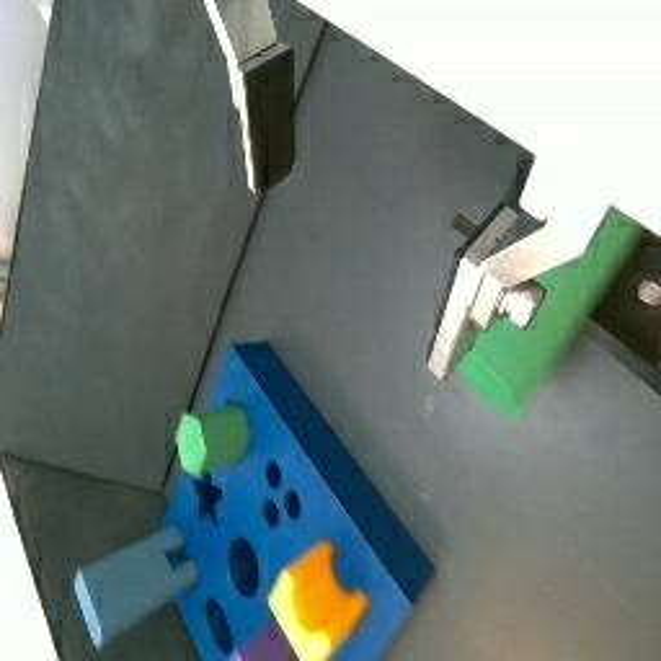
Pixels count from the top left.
<question>Say the depth of the spot at [610, 551]. Use centimetres. Tell me briefly.</question>
<answer>It's 25.6 centimeters away.</answer>
<question>I want to know how far the spot at [548, 571] is from the camera. Use centimetres. Tell me briefly.</question>
<answer>That's 27.7 centimeters.</answer>
<question>Tell me the distance from the camera to the spot at [182, 267]. Use centimetres. Tell me briefly.</question>
<answer>Somewhere near 43.3 centimeters.</answer>
